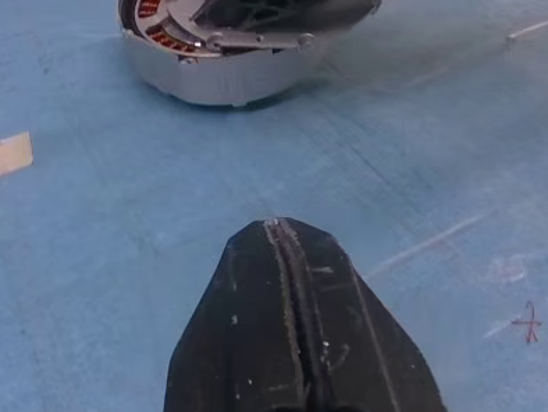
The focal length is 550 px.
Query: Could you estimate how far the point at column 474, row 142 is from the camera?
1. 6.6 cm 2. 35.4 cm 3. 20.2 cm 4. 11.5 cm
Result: 3
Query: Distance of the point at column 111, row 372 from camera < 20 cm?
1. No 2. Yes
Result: 2
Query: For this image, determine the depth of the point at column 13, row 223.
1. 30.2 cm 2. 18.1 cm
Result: 2
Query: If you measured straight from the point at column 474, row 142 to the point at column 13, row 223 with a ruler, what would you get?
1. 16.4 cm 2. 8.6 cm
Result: 1
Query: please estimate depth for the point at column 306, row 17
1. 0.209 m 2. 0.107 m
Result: 1
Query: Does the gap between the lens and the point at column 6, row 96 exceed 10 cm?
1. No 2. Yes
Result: 2
